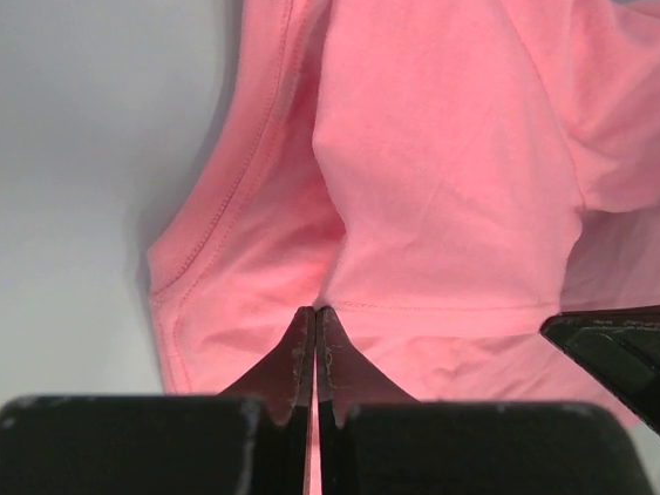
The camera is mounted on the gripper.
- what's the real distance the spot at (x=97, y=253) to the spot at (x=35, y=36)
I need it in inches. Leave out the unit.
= 2.8
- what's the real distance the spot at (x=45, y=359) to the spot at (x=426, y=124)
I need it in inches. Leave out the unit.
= 6.9
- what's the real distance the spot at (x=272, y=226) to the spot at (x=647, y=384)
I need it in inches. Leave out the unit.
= 8.2
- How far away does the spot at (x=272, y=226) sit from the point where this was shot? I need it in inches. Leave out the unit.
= 7.5
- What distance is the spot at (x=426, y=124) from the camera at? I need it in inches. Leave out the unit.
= 7.5
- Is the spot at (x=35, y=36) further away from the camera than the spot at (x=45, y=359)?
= no
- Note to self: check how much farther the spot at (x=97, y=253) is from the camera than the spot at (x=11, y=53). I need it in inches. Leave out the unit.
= 1.2
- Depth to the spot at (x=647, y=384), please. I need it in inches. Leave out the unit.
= 9.2
